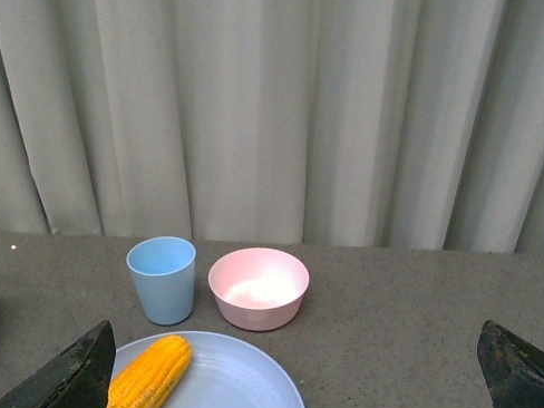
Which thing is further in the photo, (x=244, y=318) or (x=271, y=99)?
(x=271, y=99)

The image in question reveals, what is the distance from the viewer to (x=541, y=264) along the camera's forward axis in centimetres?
64.8

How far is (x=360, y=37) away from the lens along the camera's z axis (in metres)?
0.555

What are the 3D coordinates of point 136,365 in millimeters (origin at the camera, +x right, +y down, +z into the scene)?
(-126, 150, 398)

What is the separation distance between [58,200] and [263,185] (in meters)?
0.307

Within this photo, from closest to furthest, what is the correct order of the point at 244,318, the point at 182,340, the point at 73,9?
the point at 182,340 → the point at 244,318 → the point at 73,9

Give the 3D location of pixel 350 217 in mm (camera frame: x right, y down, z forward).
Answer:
(116, 21, 667)

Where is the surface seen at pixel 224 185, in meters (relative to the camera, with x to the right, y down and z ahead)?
(-0.069, -0.026, 0.644)

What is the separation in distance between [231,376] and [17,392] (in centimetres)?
39.2

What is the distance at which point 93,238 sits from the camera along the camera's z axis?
67.8cm

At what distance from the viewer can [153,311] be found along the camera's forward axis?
500 mm

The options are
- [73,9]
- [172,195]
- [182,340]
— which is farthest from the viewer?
[172,195]

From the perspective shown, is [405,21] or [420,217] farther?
[420,217]

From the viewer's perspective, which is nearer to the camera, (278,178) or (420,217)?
(278,178)

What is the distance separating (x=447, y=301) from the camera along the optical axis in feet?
1.853

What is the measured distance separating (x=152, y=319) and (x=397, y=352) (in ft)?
0.924

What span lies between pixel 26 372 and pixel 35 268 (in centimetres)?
19.8

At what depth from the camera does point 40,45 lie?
539mm

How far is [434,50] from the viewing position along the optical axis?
58.3 centimetres

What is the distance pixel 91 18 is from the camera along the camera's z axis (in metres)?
0.550

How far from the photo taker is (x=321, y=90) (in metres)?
0.602

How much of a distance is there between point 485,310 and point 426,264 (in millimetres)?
108

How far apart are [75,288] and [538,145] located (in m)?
0.636
